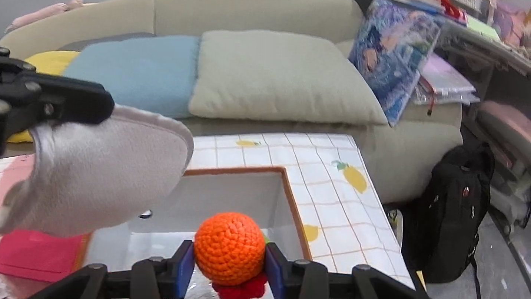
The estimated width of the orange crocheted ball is three centimetres.
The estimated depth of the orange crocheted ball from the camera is thirteen centimetres.
